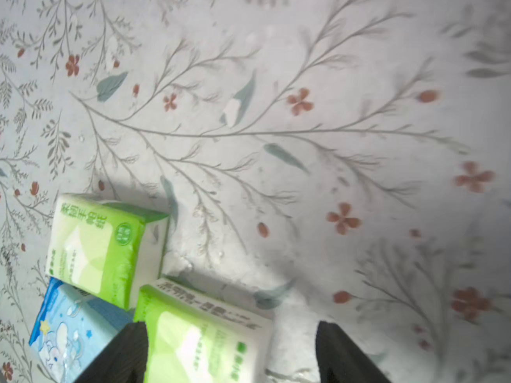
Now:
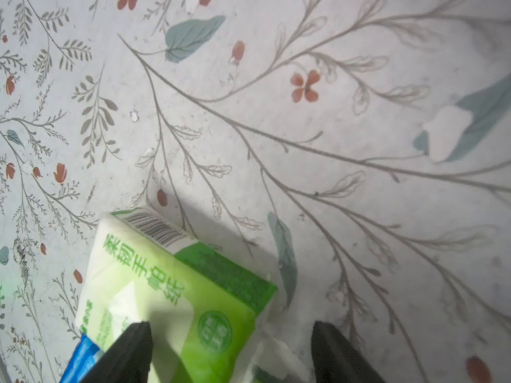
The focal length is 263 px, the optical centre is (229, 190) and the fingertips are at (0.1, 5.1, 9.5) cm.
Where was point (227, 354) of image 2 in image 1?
[131, 244]
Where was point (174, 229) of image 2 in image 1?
[107, 198]
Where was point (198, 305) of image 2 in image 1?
[114, 224]
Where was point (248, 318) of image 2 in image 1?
[141, 221]
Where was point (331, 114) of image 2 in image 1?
[183, 114]
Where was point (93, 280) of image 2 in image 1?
[55, 235]
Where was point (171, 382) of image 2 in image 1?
[102, 277]
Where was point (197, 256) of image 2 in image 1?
[118, 204]
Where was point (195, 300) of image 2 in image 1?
[112, 221]
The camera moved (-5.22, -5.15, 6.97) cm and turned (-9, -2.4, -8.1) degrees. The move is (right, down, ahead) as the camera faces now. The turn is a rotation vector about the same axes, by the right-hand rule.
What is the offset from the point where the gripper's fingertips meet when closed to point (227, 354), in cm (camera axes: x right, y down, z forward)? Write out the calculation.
Same point in image 1: (131, 244)
Lens distortion: small
Without the rotation = (131, 244) rotated by (9, 2.4, 8.1) degrees = (141, 189)
Shift in y = 189 - 354 = -165 px
Pixels from centre = 189 - 190 = -1 px
Depth = (focal length * move down - pixels from centre * move ahead) / shift = (263 * (-5.15) - (-1) * 6.97) / (-165) = (-1354.45 - (-6.97)) / (-165) = -1347.48 / (-165) = 8.2 cm
Right of the camera ~ -0.1 cm
Down from the camera ~ 4.8 cm
From the fingertips = (right, down, depth) - fingertips = (-0.1, 4.8, 8.2) - (0.1, 5.1, 9.5) = (-0.2, -0.3, -1.3) cm
Between the fingers? yes
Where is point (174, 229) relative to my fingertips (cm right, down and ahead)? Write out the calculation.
Same point in image 1: (107, 198)
Lens distortion: small
Without the rotation = (107, 198) rotated by (9, 2.4, 8.1) degrees = (122, 140)
Shift in y = 140 - 229 = -89 px
Pixels from centre = 140 - 190 = -50 px
Depth = (focal length * move down - pixels from centre * move ahead) / shift = (263 * (-5.15) - (-50) * 6.97) / (-89) = (-1354.45 - (-348.5)) / (-89) = -1005.95 / (-89) = 11.3 cm
Right of the camera ~ -2.3 cm
Down from the camera ~ 1.5 cm
From the fingertips = (right, down, depth) - fingertips = (-2.3, 1.5, 11.3) - (0.1, 5.1, 9.5) = (-2.4, -3.6, 1.8) cm
Between the fingers? no
